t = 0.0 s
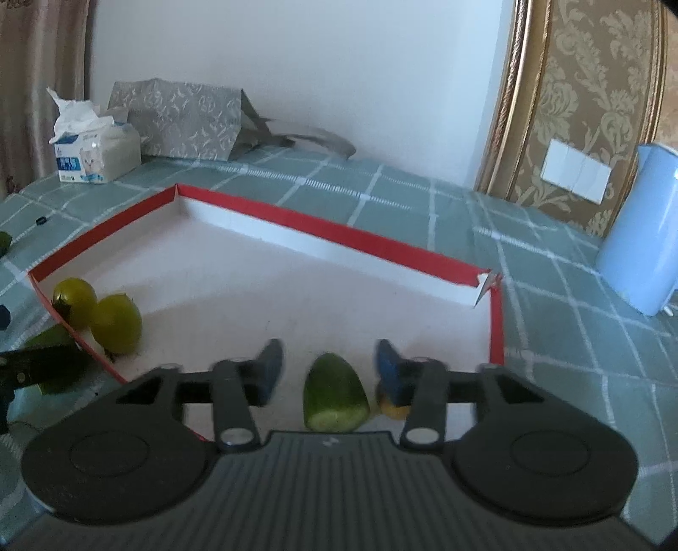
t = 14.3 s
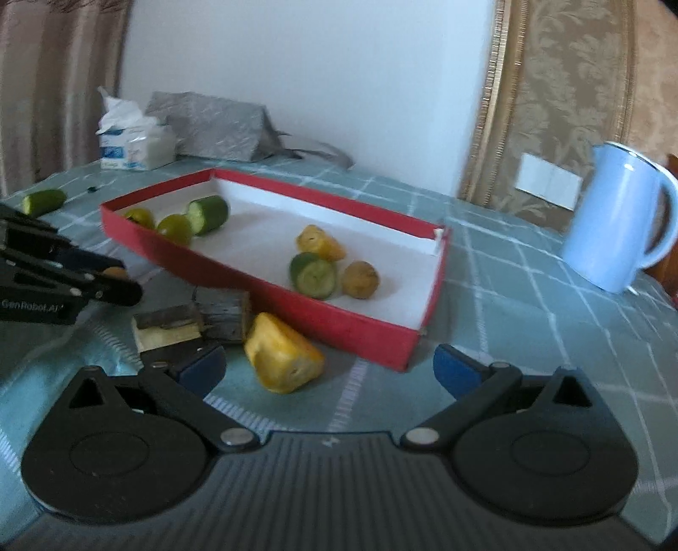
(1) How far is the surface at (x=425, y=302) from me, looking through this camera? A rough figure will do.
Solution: It's roughly 25 cm from the lens.
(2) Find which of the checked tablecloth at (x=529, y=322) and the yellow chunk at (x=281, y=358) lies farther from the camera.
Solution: It's the checked tablecloth.
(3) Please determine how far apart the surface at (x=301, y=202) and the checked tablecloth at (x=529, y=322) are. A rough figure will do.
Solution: Estimated: 29 cm.
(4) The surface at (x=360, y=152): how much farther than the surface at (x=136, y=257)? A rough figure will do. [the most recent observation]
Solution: It's 55 cm deeper.
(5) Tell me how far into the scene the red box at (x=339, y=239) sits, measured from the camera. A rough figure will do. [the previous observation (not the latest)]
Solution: It's roughly 27 cm from the lens.
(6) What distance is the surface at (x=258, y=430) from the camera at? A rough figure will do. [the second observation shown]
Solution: The surface at (x=258, y=430) sits about 14 cm away.
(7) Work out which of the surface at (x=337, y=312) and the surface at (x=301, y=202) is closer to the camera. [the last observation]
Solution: That would be the surface at (x=337, y=312).
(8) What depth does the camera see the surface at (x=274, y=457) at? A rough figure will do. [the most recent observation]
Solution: The depth is 5 cm.
